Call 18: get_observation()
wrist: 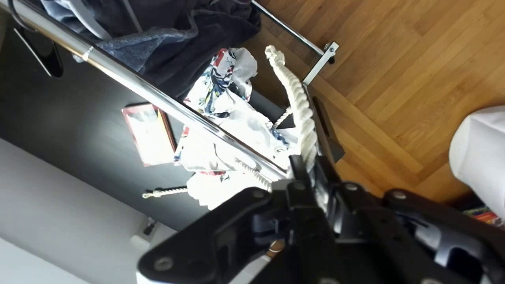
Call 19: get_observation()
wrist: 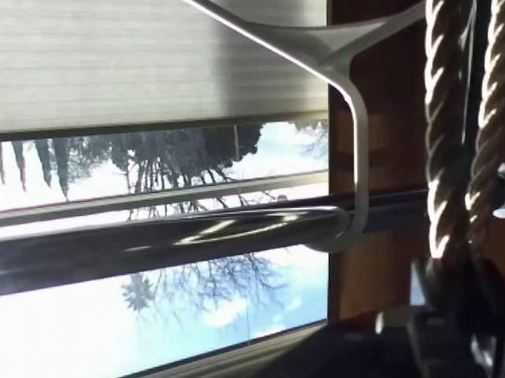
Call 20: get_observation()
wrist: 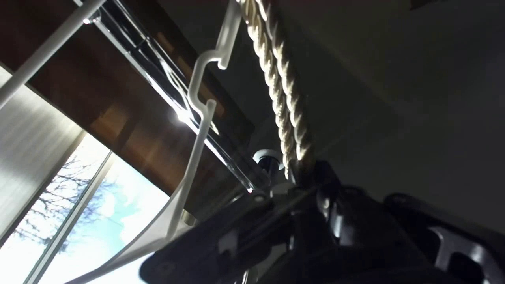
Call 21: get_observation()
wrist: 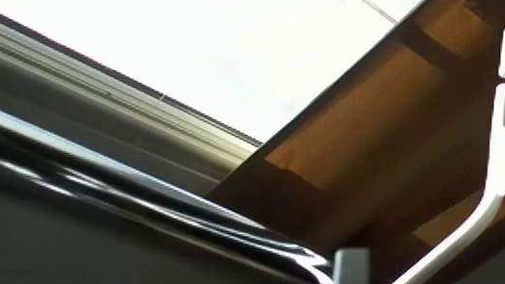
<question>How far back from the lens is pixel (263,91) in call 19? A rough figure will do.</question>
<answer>1041 millimeters</answer>
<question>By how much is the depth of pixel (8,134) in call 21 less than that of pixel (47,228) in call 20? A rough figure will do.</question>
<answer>579 millimeters</answer>
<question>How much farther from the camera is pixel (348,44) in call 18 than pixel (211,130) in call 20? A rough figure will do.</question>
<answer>910 millimeters</answer>
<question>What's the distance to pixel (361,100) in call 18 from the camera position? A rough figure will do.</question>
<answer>1238 millimeters</answer>
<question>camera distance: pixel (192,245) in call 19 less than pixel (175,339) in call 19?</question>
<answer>yes</answer>
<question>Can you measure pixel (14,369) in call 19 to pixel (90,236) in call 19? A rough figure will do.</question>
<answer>924 millimeters</answer>
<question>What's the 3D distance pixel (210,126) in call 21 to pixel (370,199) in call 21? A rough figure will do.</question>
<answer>324 millimeters</answer>
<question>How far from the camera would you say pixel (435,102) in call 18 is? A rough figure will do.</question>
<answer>1231 millimeters</answer>
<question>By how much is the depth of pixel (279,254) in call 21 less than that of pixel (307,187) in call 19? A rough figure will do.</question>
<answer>913 millimeters</answer>
